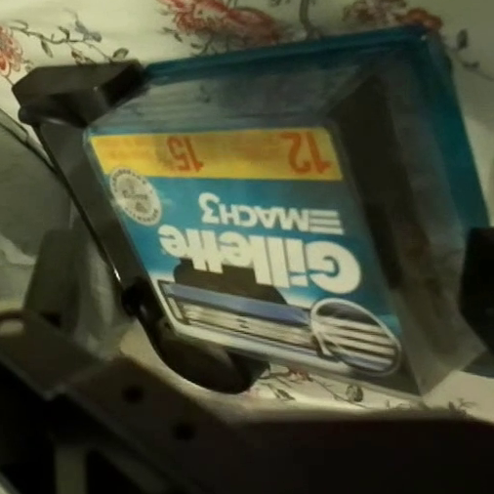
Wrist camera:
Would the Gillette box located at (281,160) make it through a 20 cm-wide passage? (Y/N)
Y
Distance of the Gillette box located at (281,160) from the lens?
Somewhere near 16.1 cm.
